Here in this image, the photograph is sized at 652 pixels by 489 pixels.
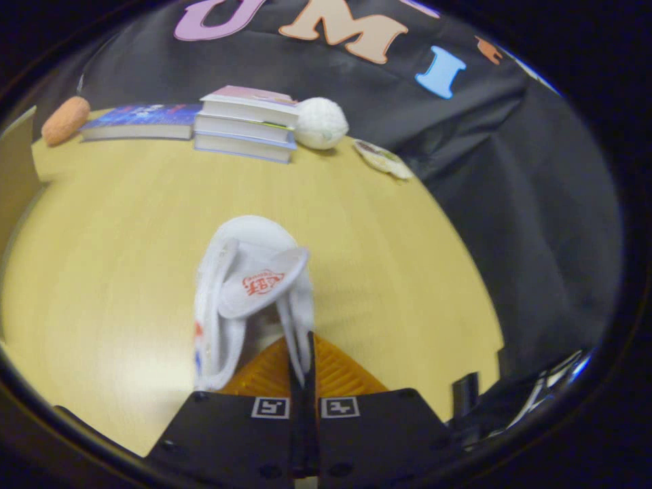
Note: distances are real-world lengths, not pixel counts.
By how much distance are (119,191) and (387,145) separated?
0.81 meters

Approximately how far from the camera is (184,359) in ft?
0.38

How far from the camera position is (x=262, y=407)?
2.23 inches

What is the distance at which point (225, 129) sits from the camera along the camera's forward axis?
0.28m

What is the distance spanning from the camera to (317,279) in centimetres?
22.1

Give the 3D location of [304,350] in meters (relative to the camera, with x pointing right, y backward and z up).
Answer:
(-0.012, -0.121, -0.074)

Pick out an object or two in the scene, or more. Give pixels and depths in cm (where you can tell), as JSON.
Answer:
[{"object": "desk", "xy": [121, 231], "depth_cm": 15.5}, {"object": "white ball", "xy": [321, 123], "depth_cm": 35.9}, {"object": "shoe", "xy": [252, 292]}]

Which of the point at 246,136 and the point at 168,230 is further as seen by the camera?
the point at 246,136

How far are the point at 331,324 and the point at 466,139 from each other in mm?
933

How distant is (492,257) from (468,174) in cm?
38.4

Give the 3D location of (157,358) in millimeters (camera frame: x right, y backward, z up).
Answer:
(-121, -107, -96)

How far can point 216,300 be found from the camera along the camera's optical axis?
0.11m

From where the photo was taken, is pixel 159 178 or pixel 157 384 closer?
pixel 157 384

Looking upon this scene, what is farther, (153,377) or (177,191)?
(177,191)

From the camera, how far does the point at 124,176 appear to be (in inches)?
7.60

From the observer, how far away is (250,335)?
15.2cm

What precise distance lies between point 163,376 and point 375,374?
0.604 feet

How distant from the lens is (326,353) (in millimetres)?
118
